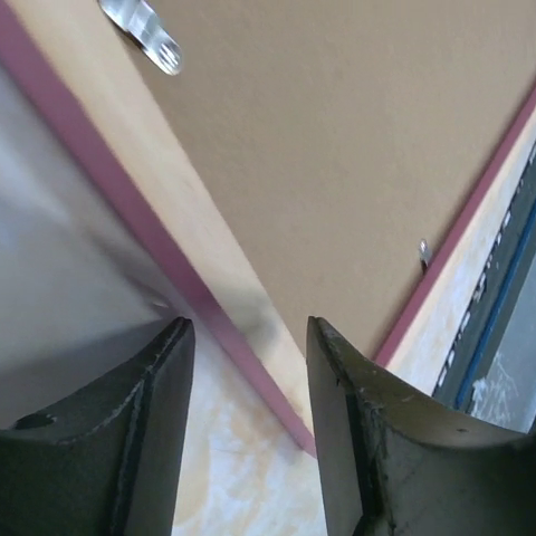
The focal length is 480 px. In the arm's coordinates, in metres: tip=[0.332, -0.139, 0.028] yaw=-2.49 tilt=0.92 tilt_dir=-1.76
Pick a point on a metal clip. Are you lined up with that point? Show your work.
Metal clip: pixel (146, 21)
Where the gripper would land, going straight down: (243, 328)
Offset right in the picture ≈ -0.029 m
Offset up in the picture ≈ 0.084 m
Picture right, in the arm's axes = (cos(yaw), sin(yaw)) = (cos(-2.49), sin(-2.49)) = (-0.795, -0.606)
Picture up, in the arm's axes = (-sin(yaw), cos(yaw)) = (0.606, -0.795)
Move = offset right * picture right + offset up * picture up = -0.029 * (-0.795, -0.606) + 0.084 * (0.606, -0.795) = (0.074, -0.049) m
Goal = tip + move = (0.332, -0.139) + (0.074, -0.049) = (0.406, -0.188) m
Length of the move = sqrt(0.074^2 + (-0.049)^2) = 0.089 m
Lined up (within 0.02 m)? 0.089 >= 0.02, so no
